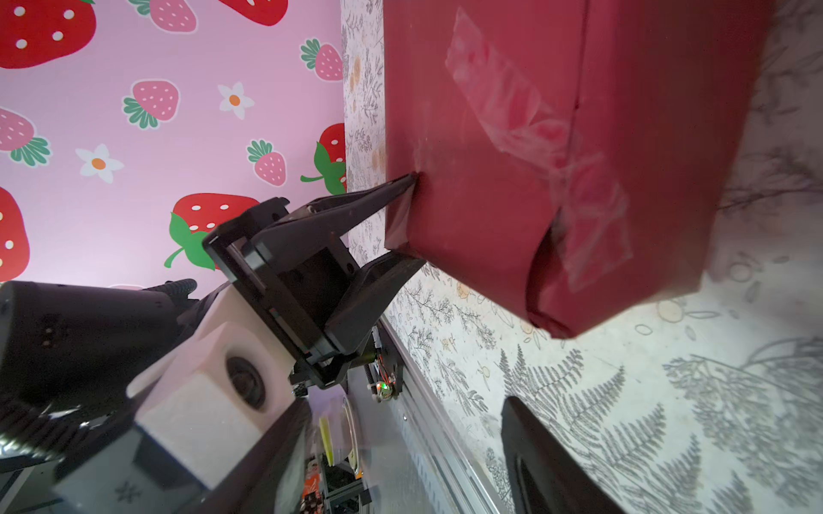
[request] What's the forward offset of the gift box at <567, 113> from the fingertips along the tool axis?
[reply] about 0.009 metres
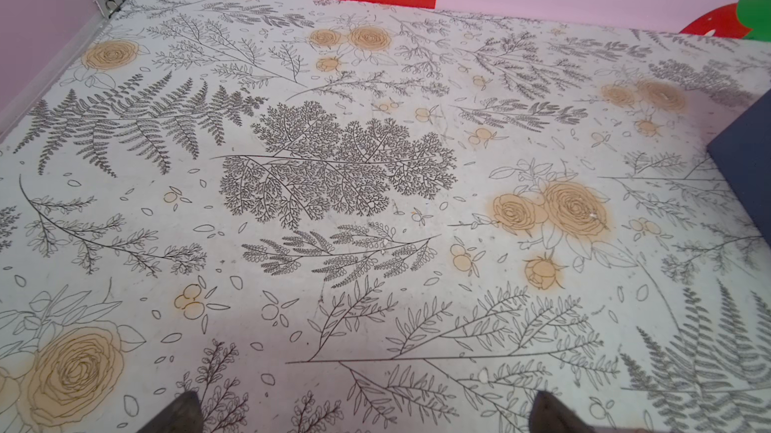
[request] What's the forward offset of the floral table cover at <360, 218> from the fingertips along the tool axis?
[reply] about 0.119 metres
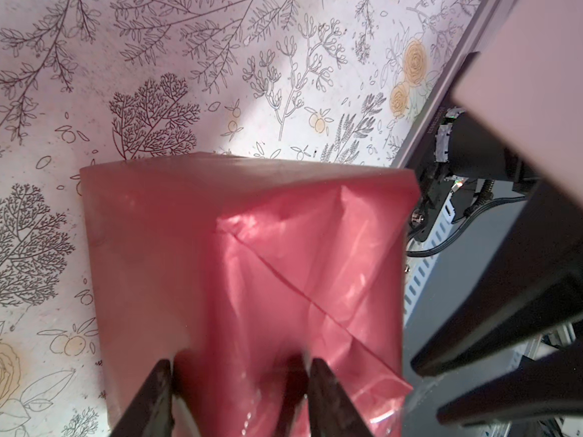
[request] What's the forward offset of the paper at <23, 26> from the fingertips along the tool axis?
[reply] about 0.110 metres
